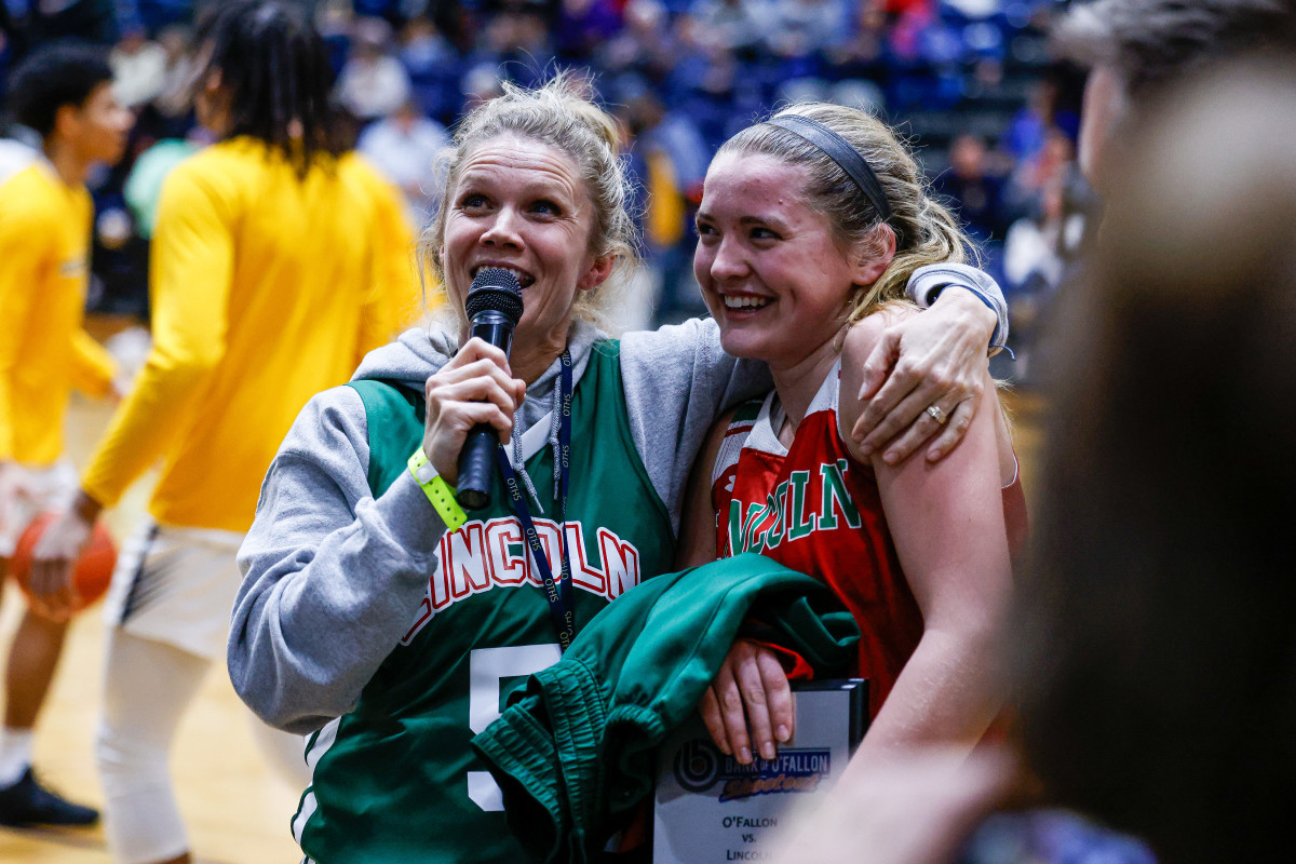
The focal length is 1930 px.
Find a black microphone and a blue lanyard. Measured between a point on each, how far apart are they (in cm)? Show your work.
Black microphone: pixel (497, 332), depth ~ 175.2 cm
Blue lanyard: pixel (524, 514), depth ~ 184.1 cm
Offset across the image ~ 17.1 cm
Depth offset = 184.1 - 175.2 = 8.9 cm
Straight-line distance = sqrt(offset across the image**2 + depth offset**2) = sqrt(17.1**2 + 8.9**2) = 19.3 cm
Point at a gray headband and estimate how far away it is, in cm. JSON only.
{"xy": [838, 156], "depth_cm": 185.7}
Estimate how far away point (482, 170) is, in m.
1.913
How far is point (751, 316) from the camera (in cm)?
186.9
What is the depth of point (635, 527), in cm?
187.3
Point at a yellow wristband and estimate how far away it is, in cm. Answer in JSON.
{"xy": [436, 491], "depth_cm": 167.2}
